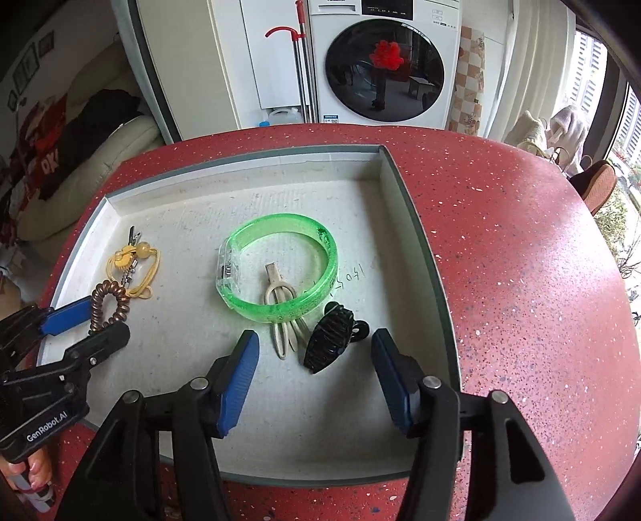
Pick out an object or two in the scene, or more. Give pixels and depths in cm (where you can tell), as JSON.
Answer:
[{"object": "cream hair clip", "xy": [281, 331], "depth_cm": 13.2}, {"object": "table", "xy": [521, 281], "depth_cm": 13.9}, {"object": "shallow grey-rimmed tray", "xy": [413, 225], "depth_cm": 13.3}, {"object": "clear green bangle", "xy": [281, 269]}]

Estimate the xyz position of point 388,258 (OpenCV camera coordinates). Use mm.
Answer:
(48, -10, 153)

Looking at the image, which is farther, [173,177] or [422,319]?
[173,177]

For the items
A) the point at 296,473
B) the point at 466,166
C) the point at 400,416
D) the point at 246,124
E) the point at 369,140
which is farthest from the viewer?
the point at 246,124

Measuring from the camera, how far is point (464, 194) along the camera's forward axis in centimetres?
18.9

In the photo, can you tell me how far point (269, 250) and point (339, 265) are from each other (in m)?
0.048

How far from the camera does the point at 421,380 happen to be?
7.5cm

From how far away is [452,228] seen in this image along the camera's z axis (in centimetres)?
16.8

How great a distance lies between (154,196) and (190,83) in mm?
723

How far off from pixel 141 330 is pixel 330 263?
138mm

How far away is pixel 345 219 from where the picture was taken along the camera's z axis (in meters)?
0.174

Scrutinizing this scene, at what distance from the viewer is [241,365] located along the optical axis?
9.1cm

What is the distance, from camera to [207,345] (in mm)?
132

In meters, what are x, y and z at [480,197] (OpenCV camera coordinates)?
(0.157, -0.072, 0.186)

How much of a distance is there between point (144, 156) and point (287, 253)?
0.346 meters

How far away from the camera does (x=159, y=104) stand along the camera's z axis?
62.4 centimetres

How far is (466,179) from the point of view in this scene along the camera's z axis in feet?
0.656

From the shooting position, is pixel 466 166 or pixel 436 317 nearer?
pixel 436 317
